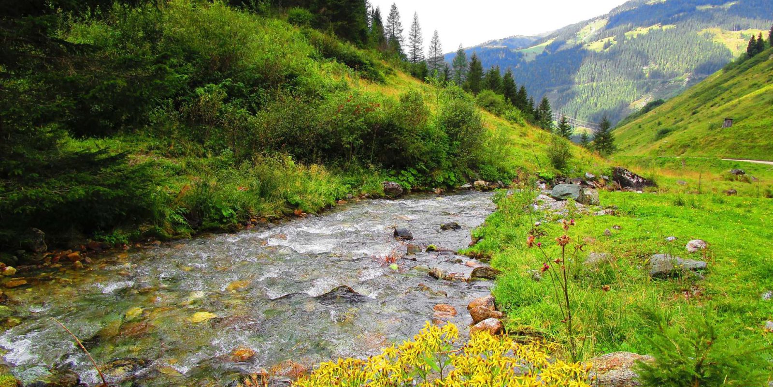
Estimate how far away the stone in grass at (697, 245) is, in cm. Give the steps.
Edges: (685, 248), (706, 242)
True span ≈ 35.7 cm
Span in the image = √((706 - 685)² + (248 - 242)²) = 22 px
Focal length ≈ 350 px
Depth = focal length × true span / span in the image = 350 × 35.7 / 22 = 568.0 cm
